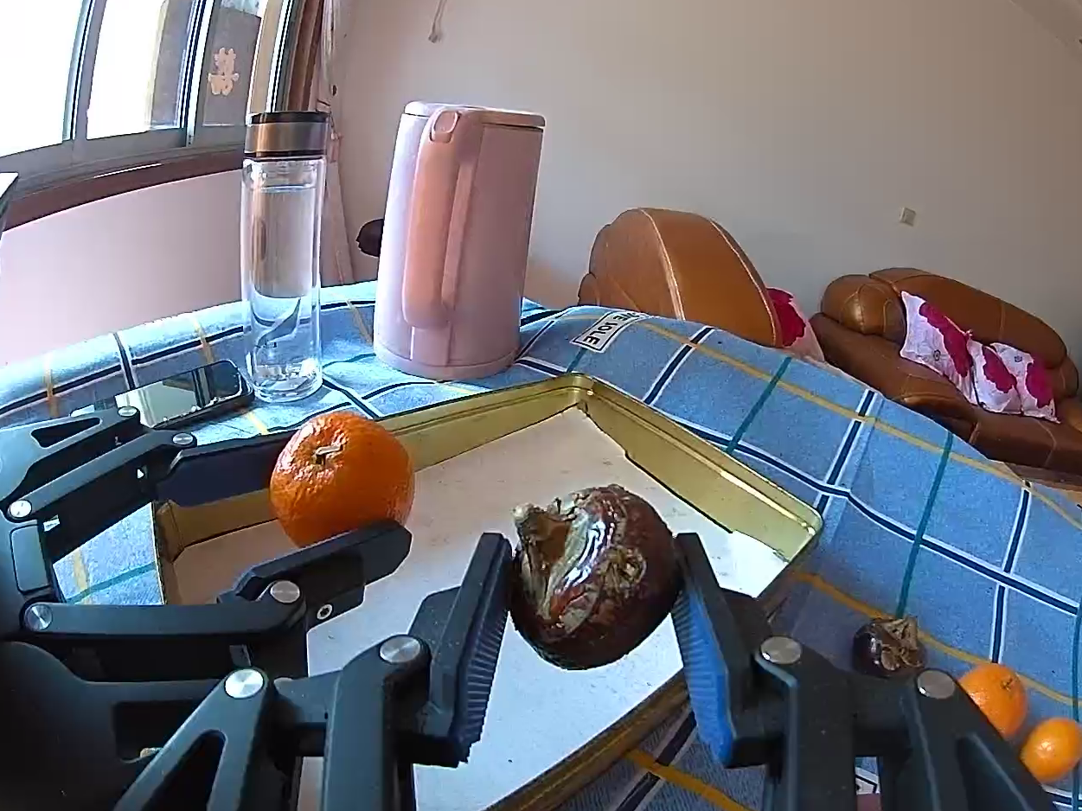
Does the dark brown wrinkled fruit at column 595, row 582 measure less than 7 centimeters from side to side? yes
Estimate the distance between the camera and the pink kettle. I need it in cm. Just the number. 34.2
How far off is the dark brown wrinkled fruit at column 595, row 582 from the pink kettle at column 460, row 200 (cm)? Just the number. 31.7
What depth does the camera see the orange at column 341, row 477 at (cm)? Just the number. 13.5
